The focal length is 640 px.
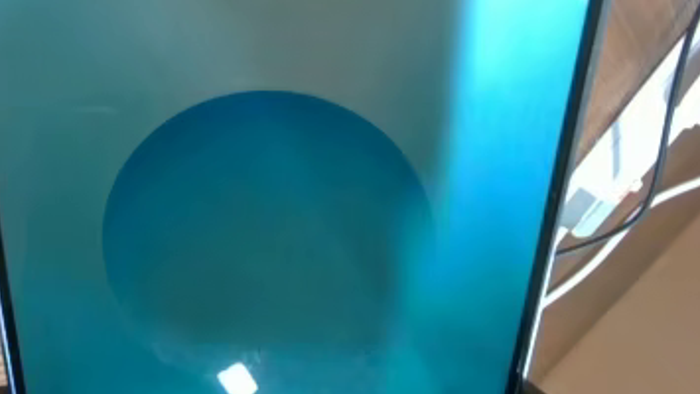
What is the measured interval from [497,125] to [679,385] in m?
0.83

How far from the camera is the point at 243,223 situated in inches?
2.98

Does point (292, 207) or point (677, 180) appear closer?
point (292, 207)

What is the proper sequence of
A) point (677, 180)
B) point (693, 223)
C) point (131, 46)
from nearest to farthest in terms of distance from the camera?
point (131, 46)
point (677, 180)
point (693, 223)

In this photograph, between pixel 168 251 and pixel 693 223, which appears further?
pixel 693 223

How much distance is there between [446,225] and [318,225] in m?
0.01

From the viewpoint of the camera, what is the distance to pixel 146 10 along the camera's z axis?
6.5 centimetres

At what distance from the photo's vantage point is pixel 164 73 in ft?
0.22

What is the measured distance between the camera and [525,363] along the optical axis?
3.45 inches

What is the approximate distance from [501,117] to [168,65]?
37mm

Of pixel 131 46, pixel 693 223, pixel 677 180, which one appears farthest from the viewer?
pixel 693 223

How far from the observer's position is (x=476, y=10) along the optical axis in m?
0.07

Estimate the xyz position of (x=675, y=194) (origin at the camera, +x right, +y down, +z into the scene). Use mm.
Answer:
(286, -3, 612)

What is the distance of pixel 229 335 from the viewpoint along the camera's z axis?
0.08 m

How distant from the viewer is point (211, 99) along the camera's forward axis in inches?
2.73

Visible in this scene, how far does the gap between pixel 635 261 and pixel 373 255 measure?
0.74 meters

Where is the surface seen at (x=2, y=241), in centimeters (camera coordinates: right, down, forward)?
(-4.2, 0.5, 7.2)

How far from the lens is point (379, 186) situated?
0.247 feet

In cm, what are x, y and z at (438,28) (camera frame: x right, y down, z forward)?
(0.9, -1.8, 6.9)

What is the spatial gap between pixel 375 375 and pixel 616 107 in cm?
38.6

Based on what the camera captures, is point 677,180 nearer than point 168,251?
No

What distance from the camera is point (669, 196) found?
61.2cm
